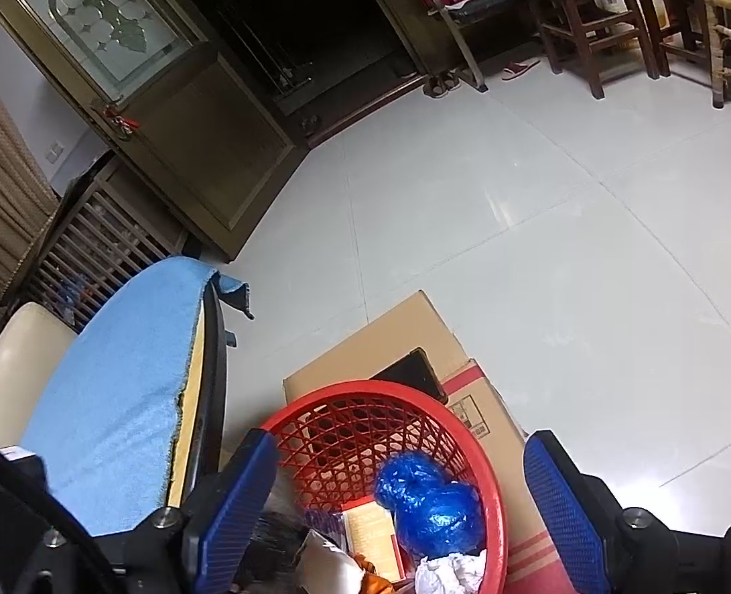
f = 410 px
Q1. Estimate the distance between the camera and the surface at (x=323, y=589). In cm, please.
A1. 23.8 centimeters

Q2. Could you figure out which of the surface at (x=323, y=62) and the surface at (x=629, y=416) is farther away?
A2. the surface at (x=323, y=62)

Q3. the depth at the surface at (x=269, y=23)? In cm, please.
A3. 302.7 centimeters

